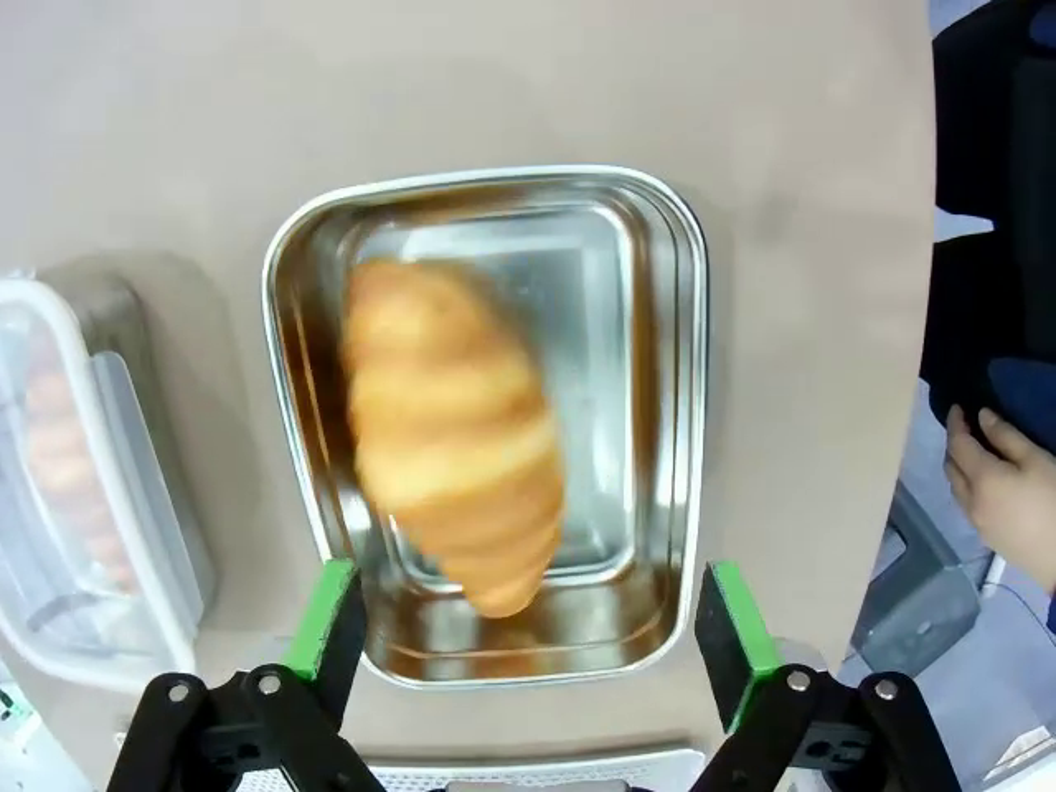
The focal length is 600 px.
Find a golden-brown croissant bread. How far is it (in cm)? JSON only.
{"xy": [452, 424], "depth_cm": 17.4}
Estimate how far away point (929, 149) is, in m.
0.195
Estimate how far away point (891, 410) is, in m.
0.238
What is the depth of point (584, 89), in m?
0.190
